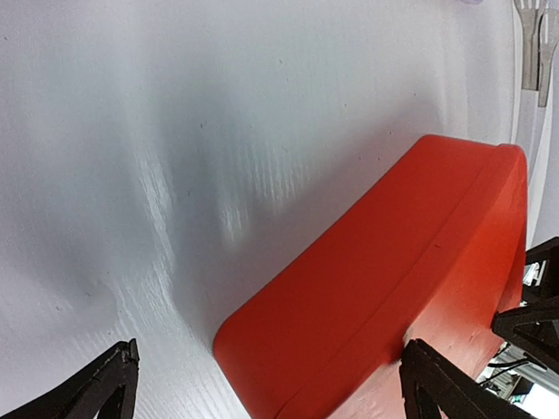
[INFO] measured depth of the point at [308, 388]: 9 cm
[INFO] the point at [256, 409] camera depth: 9 cm
[INFO] nearer of the point at [121, 34] and the point at [368, 181]: The point at [121, 34]
[INFO] depth to the point at [83, 248]: 9 cm
[INFO] the point at [14, 82] distance from viewpoint: 6 cm
[INFO] depth of the point at [95, 212]: 9 cm
